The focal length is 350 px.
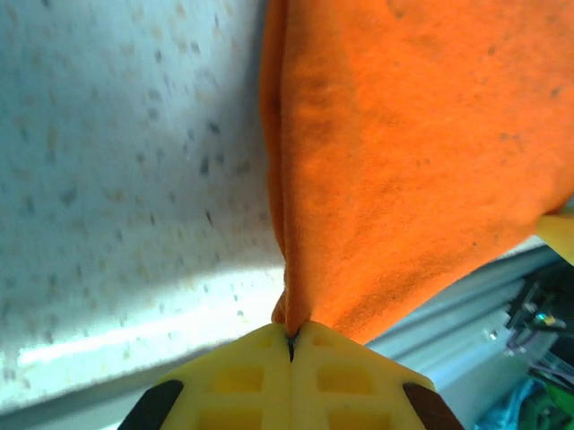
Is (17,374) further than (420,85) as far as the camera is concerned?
No

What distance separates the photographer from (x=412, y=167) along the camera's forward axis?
0.453 feet

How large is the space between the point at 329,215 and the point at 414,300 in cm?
9.4

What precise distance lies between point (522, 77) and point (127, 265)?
18.1cm

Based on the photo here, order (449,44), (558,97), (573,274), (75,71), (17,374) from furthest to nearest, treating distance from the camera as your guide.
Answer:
(573,274), (558,97), (449,44), (17,374), (75,71)

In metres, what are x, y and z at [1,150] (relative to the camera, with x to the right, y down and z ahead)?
(-0.055, -0.012, 0.066)

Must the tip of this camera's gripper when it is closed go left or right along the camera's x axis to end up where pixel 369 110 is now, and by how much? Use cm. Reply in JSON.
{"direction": "right", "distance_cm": 2.5}

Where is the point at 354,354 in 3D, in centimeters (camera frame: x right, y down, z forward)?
(1.4, 2.9, 7.2)

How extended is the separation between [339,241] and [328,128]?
40 millimetres

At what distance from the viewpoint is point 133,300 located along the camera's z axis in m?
0.10

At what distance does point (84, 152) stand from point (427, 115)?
0.375 ft

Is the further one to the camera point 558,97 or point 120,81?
point 558,97

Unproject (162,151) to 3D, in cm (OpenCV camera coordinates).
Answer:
(-3.0, -1.5, 8.3)

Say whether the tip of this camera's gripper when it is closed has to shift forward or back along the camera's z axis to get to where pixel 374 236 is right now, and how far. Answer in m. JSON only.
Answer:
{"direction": "forward", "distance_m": 0.043}

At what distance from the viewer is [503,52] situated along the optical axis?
14.2 centimetres

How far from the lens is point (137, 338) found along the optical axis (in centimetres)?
10.5

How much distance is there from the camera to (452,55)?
12.4 centimetres

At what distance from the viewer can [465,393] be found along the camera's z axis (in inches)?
16.77

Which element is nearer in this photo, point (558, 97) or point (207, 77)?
point (207, 77)

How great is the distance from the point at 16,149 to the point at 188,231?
43 mm

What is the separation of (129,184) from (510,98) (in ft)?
0.55

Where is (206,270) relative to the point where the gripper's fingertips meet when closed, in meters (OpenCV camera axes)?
(-0.026, -0.017, 0.015)

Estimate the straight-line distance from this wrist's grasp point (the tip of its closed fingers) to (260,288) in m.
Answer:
0.04

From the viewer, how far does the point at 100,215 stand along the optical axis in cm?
8.2

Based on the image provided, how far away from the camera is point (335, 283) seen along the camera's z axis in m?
0.13

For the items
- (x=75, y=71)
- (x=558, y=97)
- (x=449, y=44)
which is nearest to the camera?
(x=75, y=71)

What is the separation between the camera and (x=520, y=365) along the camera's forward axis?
1.926 ft
